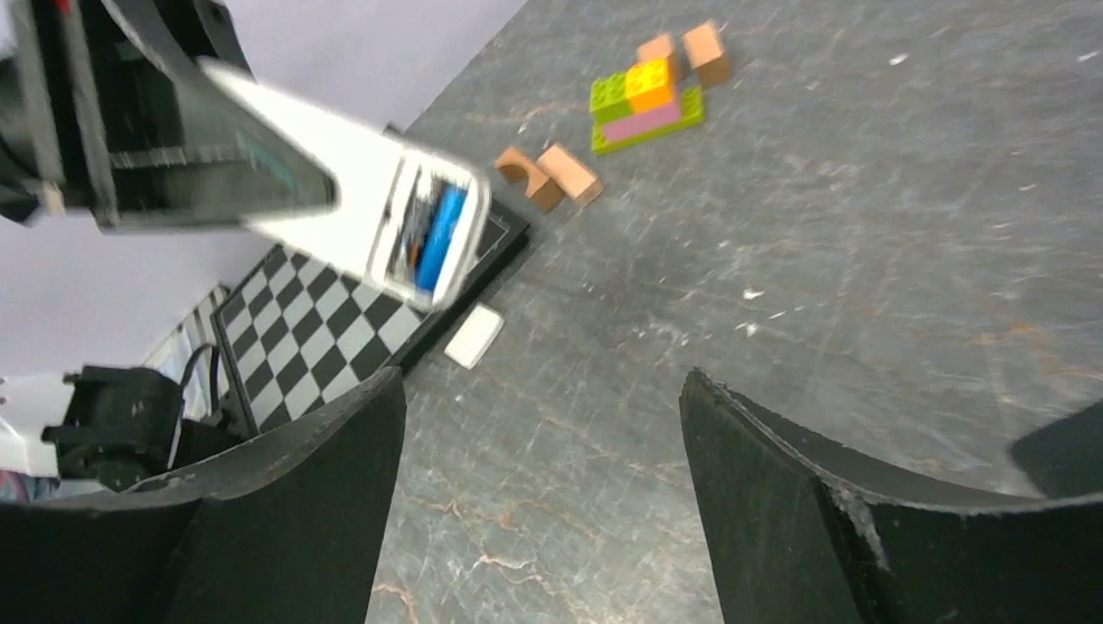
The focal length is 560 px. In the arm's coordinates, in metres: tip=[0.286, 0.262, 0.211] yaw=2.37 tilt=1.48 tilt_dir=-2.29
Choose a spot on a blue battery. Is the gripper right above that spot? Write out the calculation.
Blue battery: pixel (453, 195)
Going straight down, the gripper lands at: (720, 530)
Gap right in the image ≈ -0.035 m
Gap up in the image ≈ 0.079 m
Image right, in the arm's axes = (cos(yaw), sin(yaw)) = (cos(2.37), sin(2.37)) = (-0.717, 0.697)
Image up, in the arm's axes = (-sin(yaw), cos(yaw)) = (-0.697, -0.717)
Move = gap right * image right + gap up * image up = -0.035 * (-0.717, 0.697) + 0.079 * (-0.697, -0.717) = (-0.030, -0.081) m
Target = tip + move = (0.286, 0.262) + (-0.030, -0.081) = (0.256, 0.181) m
Distance to move = sqrt((-0.030)^2 + (-0.081)^2) = 0.086 m
Lined up (within 0.02 m)? 0.086 >= 0.02, so no
